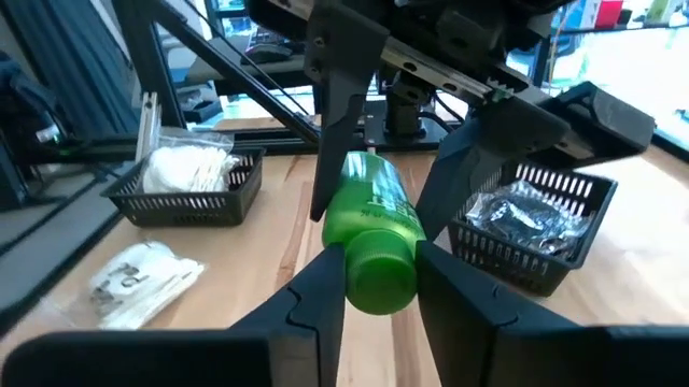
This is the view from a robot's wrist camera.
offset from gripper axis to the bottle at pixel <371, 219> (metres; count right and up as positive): (-0.004, +0.008)
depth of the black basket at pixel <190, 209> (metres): 0.378
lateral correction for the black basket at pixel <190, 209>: left
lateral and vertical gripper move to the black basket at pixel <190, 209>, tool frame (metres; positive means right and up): (-0.188, -0.093)
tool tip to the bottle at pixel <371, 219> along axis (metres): 0.008
